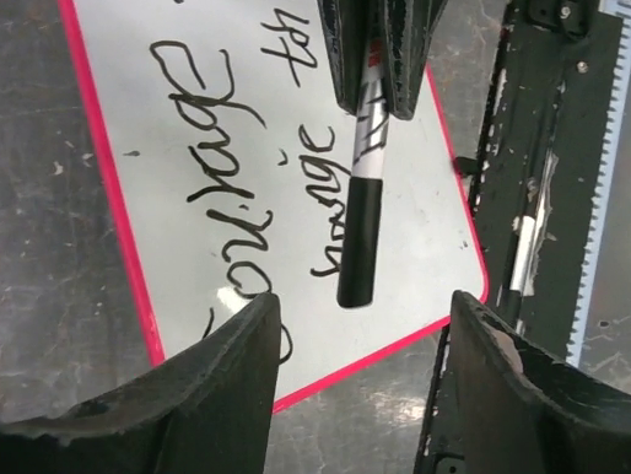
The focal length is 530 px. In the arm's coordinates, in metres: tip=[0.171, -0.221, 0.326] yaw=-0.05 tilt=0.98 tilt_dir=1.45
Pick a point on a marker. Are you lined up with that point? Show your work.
Marker: at (356, 278)
Spot straight below the gripper: (357, 302)
Error right in the picture ≈ 0.000 m
Error up in the picture ≈ 0.008 m
Picture right, in the arm's axes = (cos(yaw), sin(yaw)) = (cos(-0.05), sin(-0.05)) = (0.999, -0.050)
Picture up, in the arm's axes = (-sin(yaw), cos(yaw)) = (0.050, 0.999)
Move = error right × picture right + error up × picture up = 0.000 × (0.999, -0.050) + 0.008 × (0.050, 0.999) = (0.000, 0.008) m
Target = tip + move = (0.171, -0.221) + (0.000, 0.008) = (0.171, -0.213) m
Length of the move = √(0.000² + 0.008²) = 0.008 m
Lined up (within 0.02 m)? 0.008 < 0.02, so yes
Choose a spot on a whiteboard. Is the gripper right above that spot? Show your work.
Whiteboard: at (222, 128)
Spot straight below the gripper: (357, 302)
Error right in the picture ≈ -0.064 m
Error up in the picture ≈ 0.093 m
Picture right, in the arm's axes = (cos(yaw), sin(yaw)) = (cos(-0.05), sin(-0.05)) = (0.999, -0.050)
Picture up, in the arm's axes = (-sin(yaw), cos(yaw)) = (0.050, 0.999)
Move = error right × picture right + error up × picture up = -0.064 × (0.999, -0.050) + 0.093 × (0.050, 0.999) = (-0.059, 0.096) m
Target = tip + move = (0.171, -0.221) + (-0.059, 0.096) = (0.112, -0.125) m
Length of the move = √((-0.059)² + 0.096²) = 0.113 m
Lined up (within 0.02 m)? 0.113 ≥ 0.02, so no
